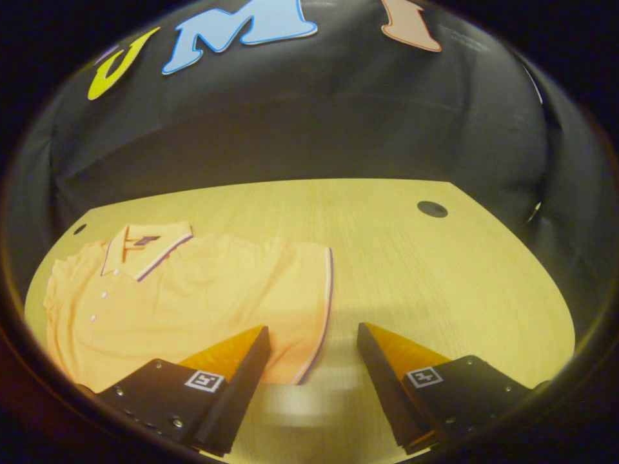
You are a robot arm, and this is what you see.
How far off is the shirt at pixel [169, 303] from whoever took this picture (m)? A rough figure will do.
0.15 metres.
Find the distance between the black cloth wall at pixel [318, 129] and the camera. Use m. A rough figure will do.
0.35 metres.
How far away does the point at [166, 195] sit from the point where this was shot (m)? A rough figure will do.
0.40 metres.
